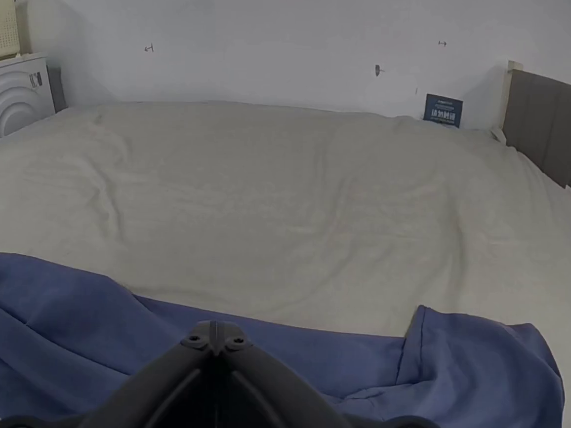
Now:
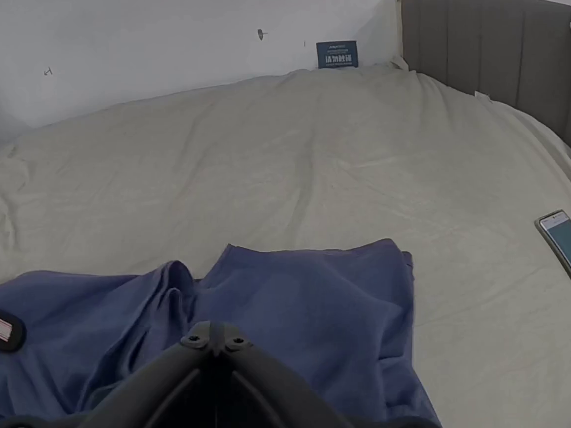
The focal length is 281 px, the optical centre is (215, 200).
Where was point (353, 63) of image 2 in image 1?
[456, 123]
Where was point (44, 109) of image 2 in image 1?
[135, 85]
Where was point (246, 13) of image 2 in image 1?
[369, 45]
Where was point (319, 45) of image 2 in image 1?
[429, 97]
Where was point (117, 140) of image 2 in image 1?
[234, 141]
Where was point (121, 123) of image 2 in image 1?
[232, 123]
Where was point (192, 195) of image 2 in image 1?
[349, 234]
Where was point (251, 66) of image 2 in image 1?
[361, 100]
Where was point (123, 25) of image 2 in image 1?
[242, 23]
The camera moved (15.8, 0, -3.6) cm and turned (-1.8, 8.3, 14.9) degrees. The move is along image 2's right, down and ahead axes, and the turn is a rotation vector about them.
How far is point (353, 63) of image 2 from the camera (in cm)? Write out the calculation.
Match in image 1: (456, 123)
Lens distortion: too large to triangulate
Depth ≈ 99.0 cm
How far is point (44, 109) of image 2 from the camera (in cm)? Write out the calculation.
Match in image 1: (135, 85)
Lens distortion: too large to triangulate
Depth ≈ 119.6 cm
